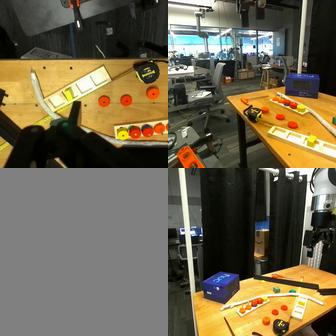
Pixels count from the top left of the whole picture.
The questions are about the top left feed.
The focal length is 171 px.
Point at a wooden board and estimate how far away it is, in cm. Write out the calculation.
Location: (55, 93)
Endpoints: (48, 105), (108, 72)
Size in pixels = √((108 - 48)² + (105 - 72)²) = 68 px
Real size ≈ 21.9 cm
Depth = focal length × real size / size in pixels = 171 × 21.9 / 68 = 55.1 cm
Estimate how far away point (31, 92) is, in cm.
54.3
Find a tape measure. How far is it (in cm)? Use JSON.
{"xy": [146, 72], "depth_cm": 47.3}
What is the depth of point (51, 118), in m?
0.578
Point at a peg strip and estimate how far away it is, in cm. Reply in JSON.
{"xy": [118, 127], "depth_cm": 57.5}
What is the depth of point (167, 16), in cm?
124.8
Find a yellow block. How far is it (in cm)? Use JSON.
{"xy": [69, 93], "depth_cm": 52.7}
